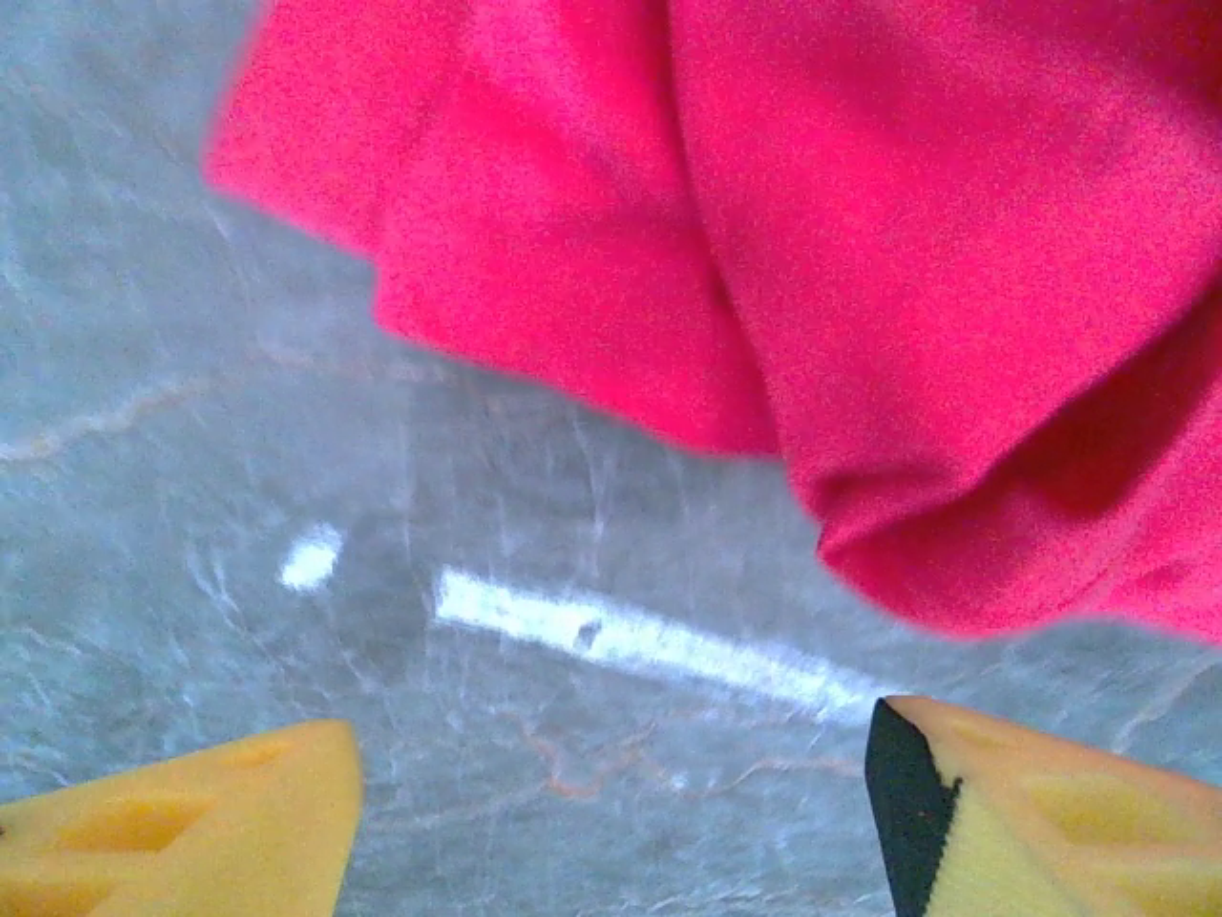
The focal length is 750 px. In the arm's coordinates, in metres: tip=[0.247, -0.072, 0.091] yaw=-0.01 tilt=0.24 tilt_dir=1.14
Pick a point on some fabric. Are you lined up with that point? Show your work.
Fabric: at (974, 373)
Spot straight below the gripper: (578, 532)
Gap right in the picture ≈ 0.055 m
Gap up in the picture ≈ 0.042 m
Picture right, in the arm's axes = (cos(yaw), sin(yaw)) = (cos(-0.01), sin(-0.01)) = (1.000, -0.010)
Picture up, in the arm's axes = (-sin(yaw), cos(yaw)) = (0.010, 1.000)
Move = gap right · picture right + gap up · picture up = 0.055 · (1.000, -0.010) + 0.042 · (0.010, 1.000) = (0.055, 0.041) m
Goal = tip + move = (0.247, -0.072) + (0.055, 0.041) = (0.302, -0.031) m
Distance to move = √(0.055² + 0.041²) = 0.069 m
Lined up (within 0.02 m)? 0.069 ≥ 0.02, so no
